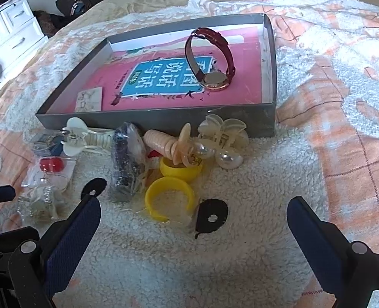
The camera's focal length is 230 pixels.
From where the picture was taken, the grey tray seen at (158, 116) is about 8.3in away.
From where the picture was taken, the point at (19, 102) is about 16.1in away.
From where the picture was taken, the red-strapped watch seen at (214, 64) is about 11.6in away.
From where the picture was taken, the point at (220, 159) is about 7.4in away.
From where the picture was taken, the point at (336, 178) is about 5.8in away.
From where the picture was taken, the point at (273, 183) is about 6.6in away.
